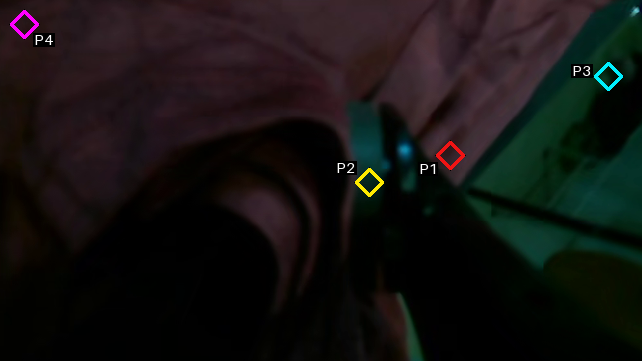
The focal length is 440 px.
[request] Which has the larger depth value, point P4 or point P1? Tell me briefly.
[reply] The more distant is point P1.
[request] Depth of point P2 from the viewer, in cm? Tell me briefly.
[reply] Roughly 9.2 cm.
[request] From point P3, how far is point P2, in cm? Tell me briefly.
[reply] Just about 320.1 cm.
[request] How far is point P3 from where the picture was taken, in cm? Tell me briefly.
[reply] Close to 265.7 cm.
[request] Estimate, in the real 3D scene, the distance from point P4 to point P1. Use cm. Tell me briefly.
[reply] That's roughly 17.6 cm.
